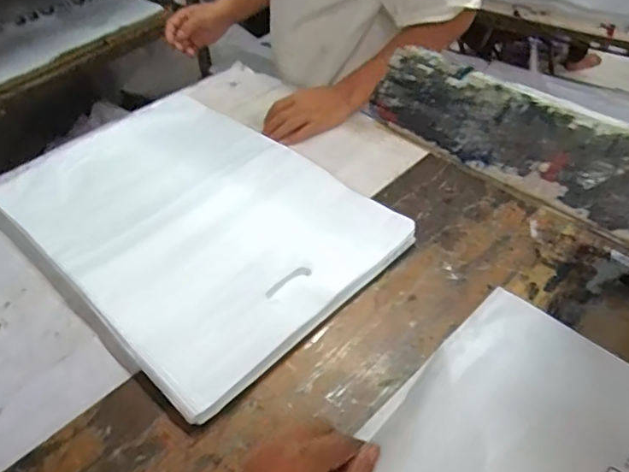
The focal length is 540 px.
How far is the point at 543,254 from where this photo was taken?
2.306 ft

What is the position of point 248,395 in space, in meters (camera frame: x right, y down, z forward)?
(-0.070, 0.169, 0.576)

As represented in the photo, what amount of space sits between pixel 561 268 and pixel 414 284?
0.613 feet

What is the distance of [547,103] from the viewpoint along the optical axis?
0.639 feet

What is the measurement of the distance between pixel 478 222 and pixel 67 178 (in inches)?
23.28

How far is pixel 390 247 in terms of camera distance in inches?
27.27

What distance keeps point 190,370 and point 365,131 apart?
1.649 ft

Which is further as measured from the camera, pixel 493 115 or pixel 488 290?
pixel 488 290

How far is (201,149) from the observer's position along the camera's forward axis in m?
0.84

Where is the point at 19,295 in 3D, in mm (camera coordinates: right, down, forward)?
(-368, 74, 680)

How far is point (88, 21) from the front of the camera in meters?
1.81

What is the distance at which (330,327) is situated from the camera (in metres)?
0.64

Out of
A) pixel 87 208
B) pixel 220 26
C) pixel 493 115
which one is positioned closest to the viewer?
pixel 493 115

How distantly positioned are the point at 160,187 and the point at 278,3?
427mm

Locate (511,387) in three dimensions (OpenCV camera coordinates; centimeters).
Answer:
(20.7, 15.9, 56.8)

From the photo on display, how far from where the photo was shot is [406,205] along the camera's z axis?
0.78 m

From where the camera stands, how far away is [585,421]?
539 mm

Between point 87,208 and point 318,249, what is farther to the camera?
point 87,208

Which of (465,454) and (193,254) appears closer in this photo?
(465,454)

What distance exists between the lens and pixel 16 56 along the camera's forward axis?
5.487 ft

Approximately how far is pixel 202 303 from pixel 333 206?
0.22 m

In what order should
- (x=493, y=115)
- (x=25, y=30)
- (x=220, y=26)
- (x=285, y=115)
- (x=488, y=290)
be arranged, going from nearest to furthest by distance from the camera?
(x=493, y=115) → (x=488, y=290) → (x=285, y=115) → (x=220, y=26) → (x=25, y=30)

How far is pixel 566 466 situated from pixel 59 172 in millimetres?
752
